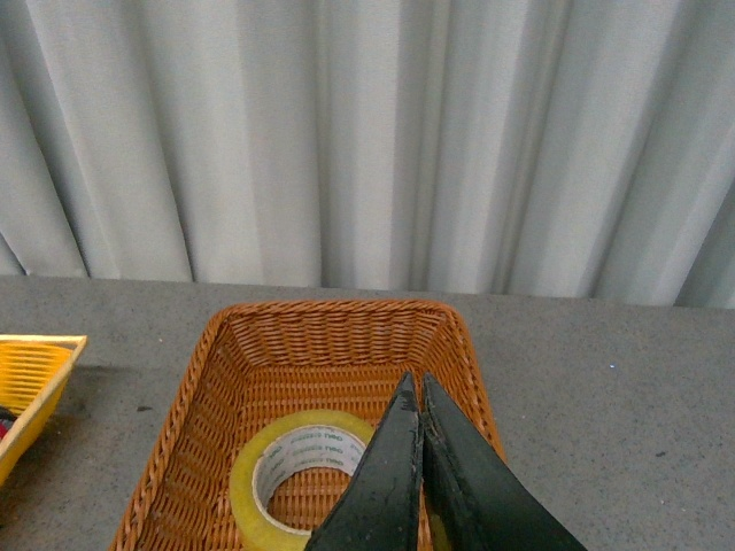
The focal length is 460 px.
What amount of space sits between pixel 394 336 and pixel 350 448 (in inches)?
5.82

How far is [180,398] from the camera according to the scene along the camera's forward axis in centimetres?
35.4

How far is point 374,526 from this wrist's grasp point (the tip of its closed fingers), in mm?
42

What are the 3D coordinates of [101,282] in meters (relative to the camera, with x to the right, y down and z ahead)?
(-0.353, 0.002, 0.602)

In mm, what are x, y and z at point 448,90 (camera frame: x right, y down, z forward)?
(88, -208, 496)

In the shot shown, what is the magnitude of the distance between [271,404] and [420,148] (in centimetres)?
32.3

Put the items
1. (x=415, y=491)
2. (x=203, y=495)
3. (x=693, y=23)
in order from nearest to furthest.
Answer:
(x=415, y=491)
(x=203, y=495)
(x=693, y=23)

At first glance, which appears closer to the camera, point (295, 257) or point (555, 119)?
point (555, 119)

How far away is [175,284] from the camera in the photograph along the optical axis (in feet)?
1.98

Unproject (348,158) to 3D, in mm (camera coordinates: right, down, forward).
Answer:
(-22, -141, 529)

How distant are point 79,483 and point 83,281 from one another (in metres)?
0.33

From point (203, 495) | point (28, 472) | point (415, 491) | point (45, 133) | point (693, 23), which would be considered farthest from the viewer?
point (45, 133)

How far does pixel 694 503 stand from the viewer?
0.35 m

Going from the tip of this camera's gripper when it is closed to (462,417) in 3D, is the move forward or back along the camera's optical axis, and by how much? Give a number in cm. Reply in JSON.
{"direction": "back", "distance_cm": 1.7}

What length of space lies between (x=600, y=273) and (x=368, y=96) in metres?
0.38

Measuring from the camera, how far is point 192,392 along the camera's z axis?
361 millimetres

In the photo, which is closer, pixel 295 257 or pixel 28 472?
pixel 28 472

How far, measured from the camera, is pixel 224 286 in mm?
602

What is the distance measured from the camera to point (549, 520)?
6.1cm

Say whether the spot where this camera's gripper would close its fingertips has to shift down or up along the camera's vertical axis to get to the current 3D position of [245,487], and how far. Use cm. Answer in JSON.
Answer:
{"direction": "down", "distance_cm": 11.0}

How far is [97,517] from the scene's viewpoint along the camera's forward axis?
1.112ft

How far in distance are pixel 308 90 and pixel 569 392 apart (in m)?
0.41

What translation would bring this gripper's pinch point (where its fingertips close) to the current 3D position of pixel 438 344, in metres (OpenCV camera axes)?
(0.060, 0.039, 0.342)

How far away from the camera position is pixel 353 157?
1.723 ft

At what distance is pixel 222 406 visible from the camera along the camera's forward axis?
0.39 m

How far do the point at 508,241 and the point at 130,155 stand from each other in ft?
1.51

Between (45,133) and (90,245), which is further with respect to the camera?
(90,245)
